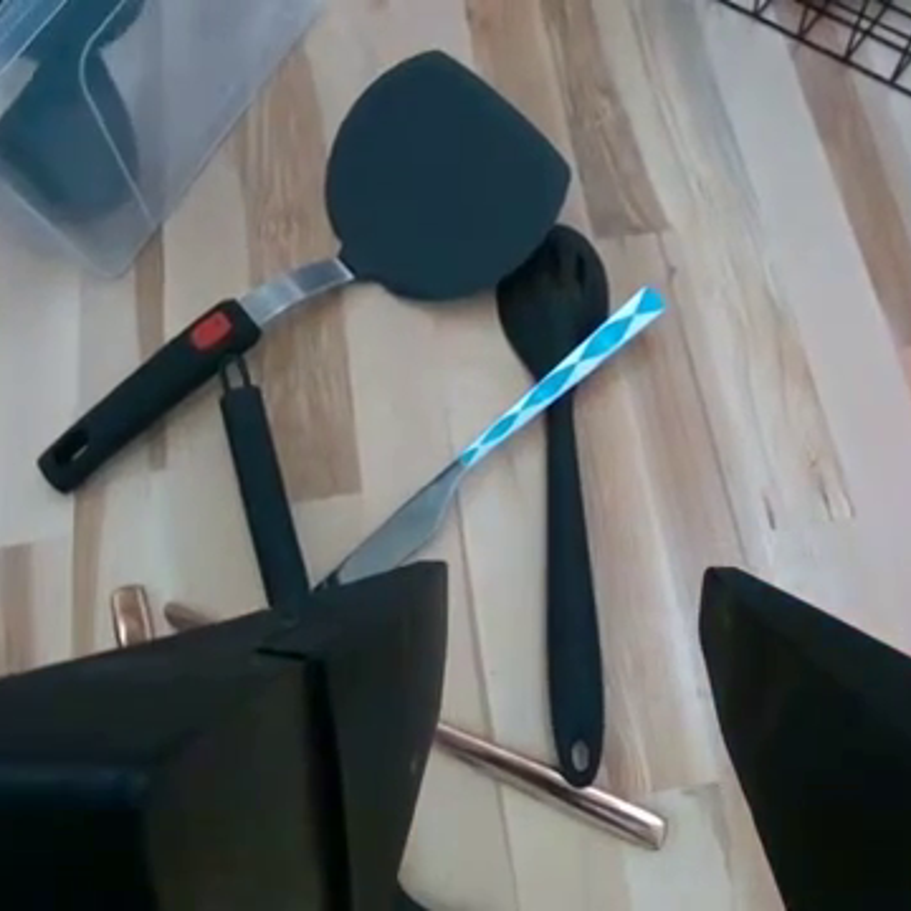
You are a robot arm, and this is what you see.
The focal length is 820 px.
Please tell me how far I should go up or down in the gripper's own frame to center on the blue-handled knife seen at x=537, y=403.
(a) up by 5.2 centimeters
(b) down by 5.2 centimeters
b
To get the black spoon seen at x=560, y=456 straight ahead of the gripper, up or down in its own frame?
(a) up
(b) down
b
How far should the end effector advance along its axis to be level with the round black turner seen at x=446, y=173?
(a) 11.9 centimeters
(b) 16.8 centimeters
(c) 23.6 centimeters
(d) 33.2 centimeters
d
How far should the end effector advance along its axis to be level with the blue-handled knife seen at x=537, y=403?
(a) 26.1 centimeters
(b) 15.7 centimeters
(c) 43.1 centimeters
a
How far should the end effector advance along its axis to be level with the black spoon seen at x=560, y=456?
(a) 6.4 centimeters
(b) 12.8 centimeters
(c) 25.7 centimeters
c
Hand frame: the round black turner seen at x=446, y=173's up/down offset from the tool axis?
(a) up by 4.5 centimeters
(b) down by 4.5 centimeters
a
